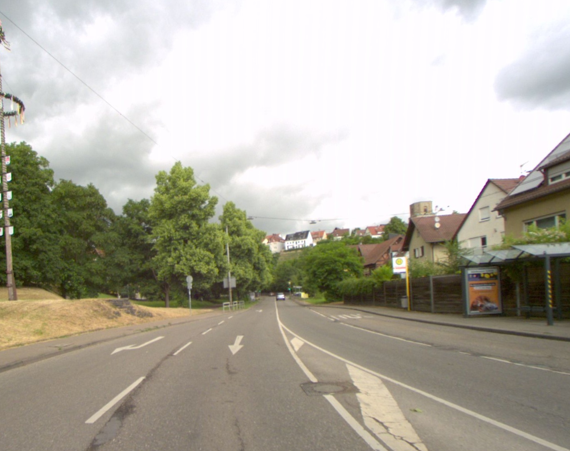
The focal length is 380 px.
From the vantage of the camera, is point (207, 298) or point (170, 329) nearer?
point (170, 329)

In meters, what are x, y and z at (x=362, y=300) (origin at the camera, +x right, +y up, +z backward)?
(6.76, -7.10, -37.91)

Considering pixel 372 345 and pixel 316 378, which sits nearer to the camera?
pixel 316 378

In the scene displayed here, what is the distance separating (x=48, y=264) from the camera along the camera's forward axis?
34.8 m

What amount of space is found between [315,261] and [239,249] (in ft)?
37.8

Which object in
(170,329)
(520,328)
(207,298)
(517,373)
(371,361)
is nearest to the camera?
(517,373)

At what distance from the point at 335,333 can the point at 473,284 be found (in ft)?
21.9

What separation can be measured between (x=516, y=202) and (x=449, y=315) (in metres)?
11.9

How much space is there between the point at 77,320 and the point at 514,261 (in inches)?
716

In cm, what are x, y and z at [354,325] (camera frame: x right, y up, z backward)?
(329, -505, -2007)

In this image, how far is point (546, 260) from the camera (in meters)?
14.8

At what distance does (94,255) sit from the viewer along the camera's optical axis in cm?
4902

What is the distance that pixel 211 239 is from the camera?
3672 cm

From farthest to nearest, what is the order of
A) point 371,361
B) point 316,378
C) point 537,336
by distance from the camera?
1. point 537,336
2. point 371,361
3. point 316,378

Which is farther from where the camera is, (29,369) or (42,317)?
(42,317)

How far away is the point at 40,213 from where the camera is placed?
117 feet

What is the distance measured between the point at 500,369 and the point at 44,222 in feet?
128

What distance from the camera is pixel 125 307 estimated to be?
21.2 meters

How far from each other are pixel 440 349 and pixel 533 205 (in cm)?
2067

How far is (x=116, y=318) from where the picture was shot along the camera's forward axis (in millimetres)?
19268

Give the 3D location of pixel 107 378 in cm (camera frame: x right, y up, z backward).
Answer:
(-376, -317, -708)

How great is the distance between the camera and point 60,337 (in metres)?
13.0

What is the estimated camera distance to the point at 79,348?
10.7m
